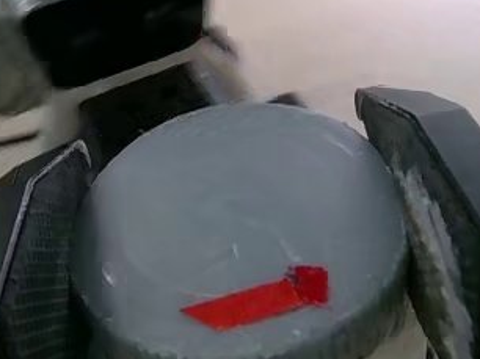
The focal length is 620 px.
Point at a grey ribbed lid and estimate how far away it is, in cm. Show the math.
Location: (237, 193)
Edge pixels: (100, 327), (390, 182)
Span in pixels = √((390 − 100)² + (327 − 182)²) = 324 px
Actual span ≈ 4.3 cm
Distance = focal length × actual span / span in pixels = 620 × 4.3 / 324 = 8.2 cm
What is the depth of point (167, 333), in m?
0.074
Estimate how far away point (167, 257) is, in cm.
8.3
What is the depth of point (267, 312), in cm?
7.4
